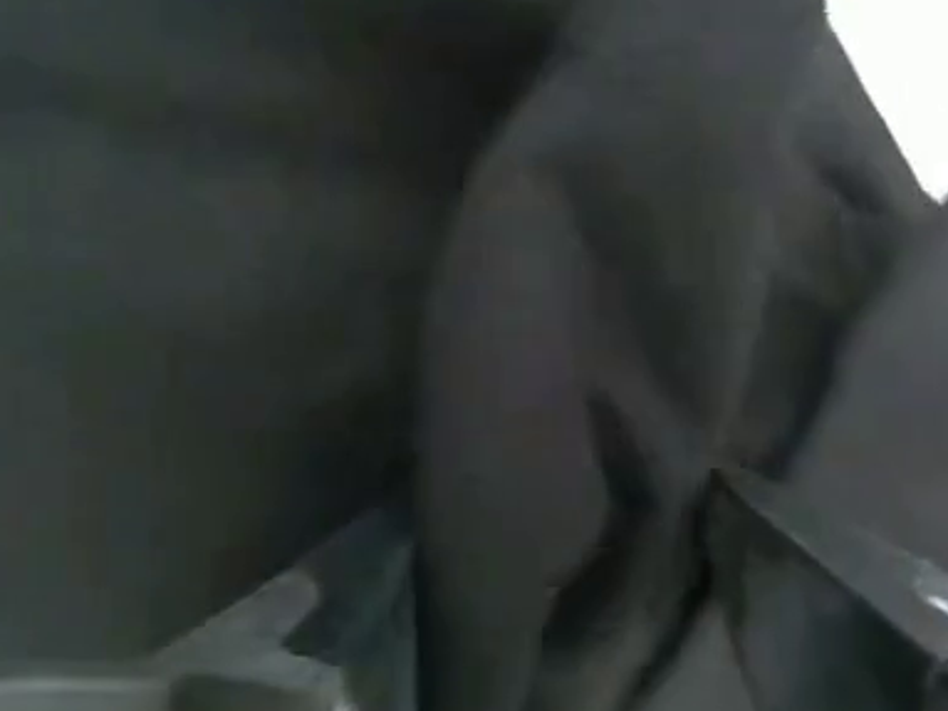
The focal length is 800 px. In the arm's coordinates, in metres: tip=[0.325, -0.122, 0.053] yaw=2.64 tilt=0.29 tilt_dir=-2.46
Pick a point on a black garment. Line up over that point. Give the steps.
Black garment: at (251, 226)
Where the gripper would land: (555, 471)
Gap right in the image ~ -0.048 m
Gap up in the image ~ 0.040 m
Image right, in the arm's axes = (cos(yaw), sin(yaw)) = (cos(2.64), sin(2.64)) = (-0.877, 0.481)
Image up, in the arm's axes = (-sin(yaw), cos(yaw)) = (-0.481, -0.877)
Move = gap right * image right + gap up * image up = -0.048 * (-0.877, 0.481) + 0.040 * (-0.481, -0.877) = (0.023, -0.058) m
Target = tip + move = (0.325, -0.122) + (0.023, -0.058) = (0.348, -0.180) m
Length of the move = sqrt(0.023**2 + (-0.058)**2) = 0.062 m
Lined up to begin with (within 0.02 m)? 0.062 >= 0.02, so no
